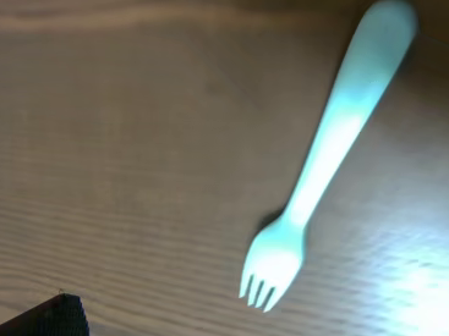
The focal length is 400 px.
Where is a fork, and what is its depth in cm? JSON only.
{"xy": [385, 31], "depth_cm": 16.5}
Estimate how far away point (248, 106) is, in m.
0.198
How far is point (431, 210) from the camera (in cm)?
17.8
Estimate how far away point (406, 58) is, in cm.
17.0
